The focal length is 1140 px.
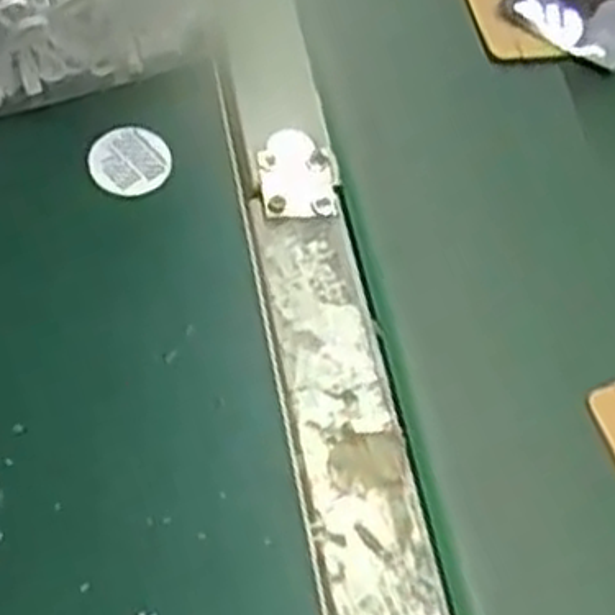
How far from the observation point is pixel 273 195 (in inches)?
18.91

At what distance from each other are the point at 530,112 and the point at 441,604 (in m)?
0.242

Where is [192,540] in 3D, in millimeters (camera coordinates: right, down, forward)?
(-40, 80, 404)

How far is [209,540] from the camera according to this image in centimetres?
40.5

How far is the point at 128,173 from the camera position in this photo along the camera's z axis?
0.471 m

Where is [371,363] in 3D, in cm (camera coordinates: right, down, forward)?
(2.4, 2.1, 45.5)

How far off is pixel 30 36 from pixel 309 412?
7.22 inches

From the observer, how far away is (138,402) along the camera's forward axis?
429 millimetres

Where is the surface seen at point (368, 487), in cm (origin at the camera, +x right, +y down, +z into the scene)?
(2.1, 6.4, 42.9)

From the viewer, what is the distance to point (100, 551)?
0.399m

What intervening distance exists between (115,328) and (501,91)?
22.3 cm

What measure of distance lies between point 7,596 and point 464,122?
11.83 inches

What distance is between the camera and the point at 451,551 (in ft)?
1.390

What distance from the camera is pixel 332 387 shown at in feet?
1.463

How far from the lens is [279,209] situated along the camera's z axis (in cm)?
47.8

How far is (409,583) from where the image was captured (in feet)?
1.365
